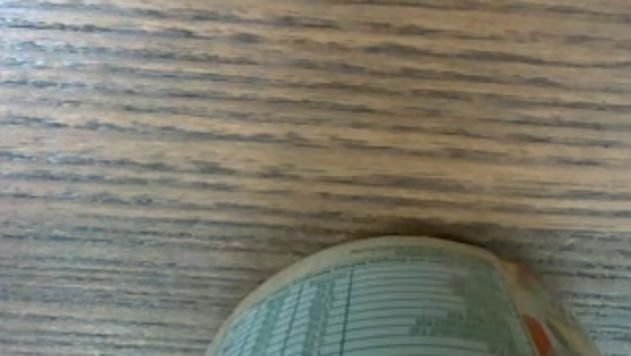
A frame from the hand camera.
Input: Find out if the surface at (131, 311) is farther than 16 cm from the camera
Output: nope
Input: I need to know if the surface at (0, 103) is closer than 5 cm to the camera.
Output: nope
Input: Work out how far the surface at (78, 188) is from the surface at (444, 16). [cm] Just the number.
Output: 6.1
Input: Estimate how far from the lens the surface at (60, 299) is. [cm] Just the number.
Output: 10.9
Input: how far apart the surface at (131, 311) and the surface at (420, 147)
[cm] Just the number.
Output: 5.4
Input: Distance between the surface at (616, 178) and the surface at (60, 299) please
[cm] Just the number.
Output: 9.1
Input: The surface at (420, 147) is how far from the camera, in cm? Just the number.
Output: 9.7
